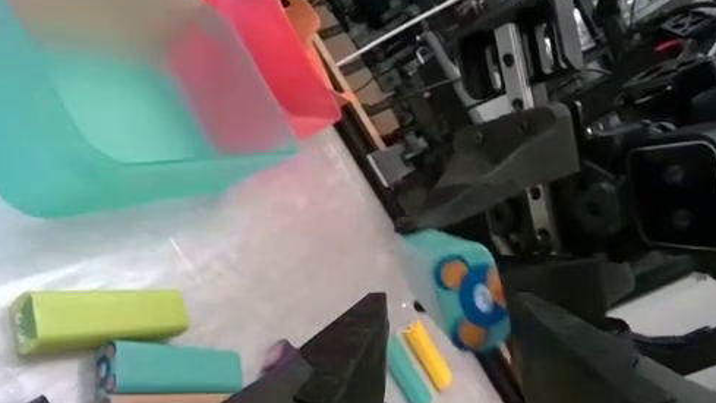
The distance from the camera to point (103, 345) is 22.9 cm.
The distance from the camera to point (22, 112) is 22.0 cm.
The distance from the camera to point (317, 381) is 6.4 cm.
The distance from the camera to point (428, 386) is 48.9 cm.
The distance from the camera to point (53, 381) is 21.1 cm.
